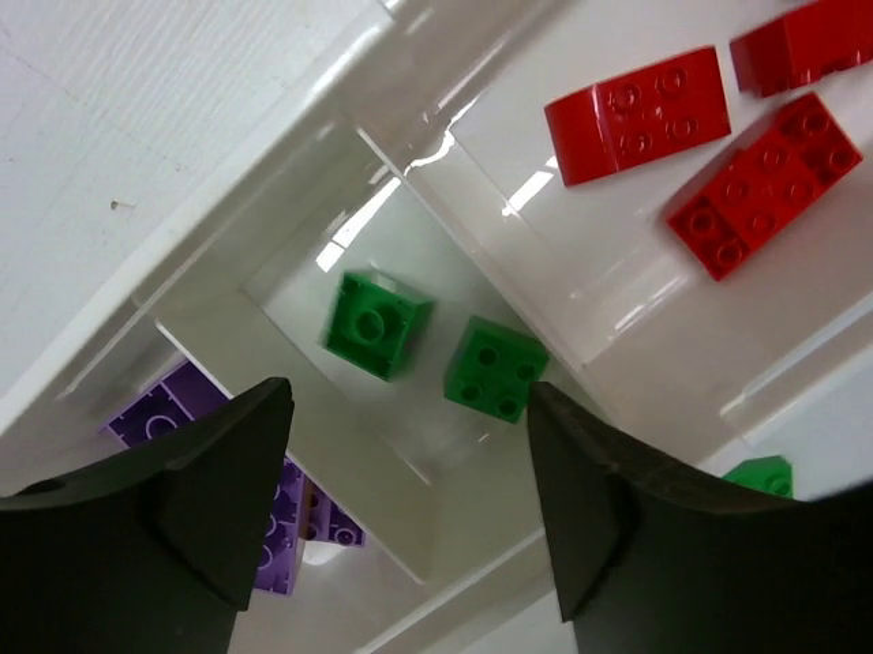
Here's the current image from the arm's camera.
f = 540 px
In the real world, how wide is the red lego @ (641,116) in centimeters? Answer in JSON.
Answer:
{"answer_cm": 3.0}
Depth reading at the green lego @ (377,326) in centimeters? Answer in JSON.
Answer:
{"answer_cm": 20.3}
How far into the scene is the red lego @ (641,116), counting from the camera in centimeters? Answer in JSON.
Answer:
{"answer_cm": 18.6}
